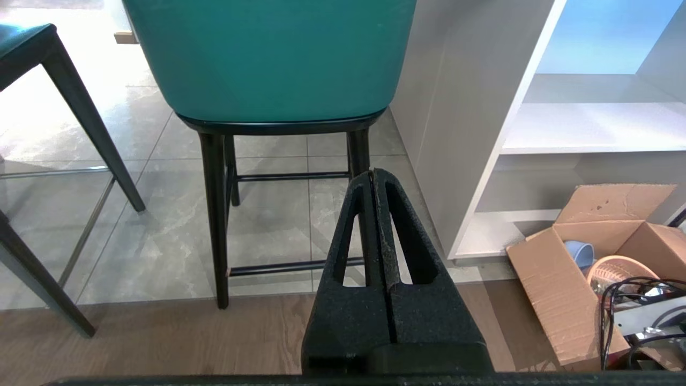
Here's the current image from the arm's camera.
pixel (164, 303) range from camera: 89.8 centimetres
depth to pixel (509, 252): 89.2 centimetres
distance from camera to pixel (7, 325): 83.4 centimetres
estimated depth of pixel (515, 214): 102.6 centimetres
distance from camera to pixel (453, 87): 84.5 centimetres
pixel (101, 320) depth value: 85.7 centimetres
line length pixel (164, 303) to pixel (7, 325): 36.1 centimetres
